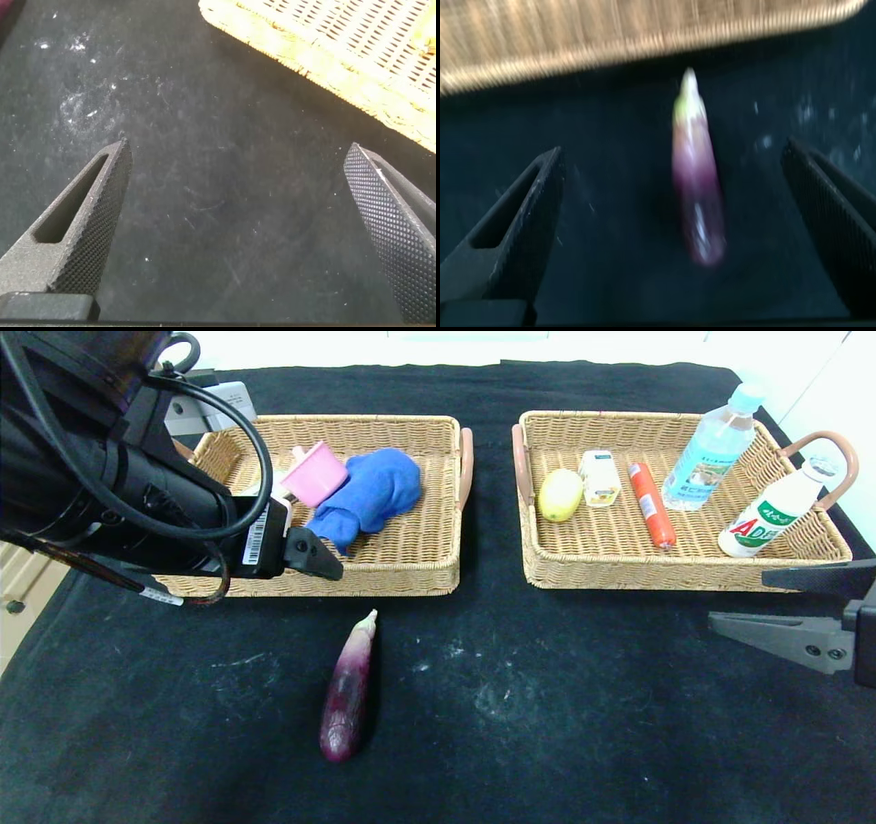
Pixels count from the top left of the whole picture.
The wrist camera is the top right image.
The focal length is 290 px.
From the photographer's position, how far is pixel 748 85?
262 millimetres

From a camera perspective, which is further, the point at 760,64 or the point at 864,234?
the point at 760,64

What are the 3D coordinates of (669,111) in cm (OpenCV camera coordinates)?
(1.0, -4.6, 25.8)

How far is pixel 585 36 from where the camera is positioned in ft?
0.724

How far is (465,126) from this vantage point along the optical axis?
236 millimetres

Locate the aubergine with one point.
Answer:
(696,182)

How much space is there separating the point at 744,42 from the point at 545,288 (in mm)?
300

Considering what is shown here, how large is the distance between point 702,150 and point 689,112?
0.033m

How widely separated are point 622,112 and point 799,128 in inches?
6.61

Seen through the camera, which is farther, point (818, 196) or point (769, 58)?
point (769, 58)

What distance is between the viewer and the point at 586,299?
0.305m

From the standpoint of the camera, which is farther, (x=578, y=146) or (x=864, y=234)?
(x=578, y=146)

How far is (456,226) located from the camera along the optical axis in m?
0.259

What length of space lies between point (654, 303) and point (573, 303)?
8.6cm

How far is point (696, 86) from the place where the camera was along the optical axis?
254mm

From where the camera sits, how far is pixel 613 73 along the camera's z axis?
0.791 feet

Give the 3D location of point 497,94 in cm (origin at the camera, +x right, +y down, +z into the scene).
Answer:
(-13.1, -5.6, 23.2)

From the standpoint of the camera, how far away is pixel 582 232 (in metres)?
0.281
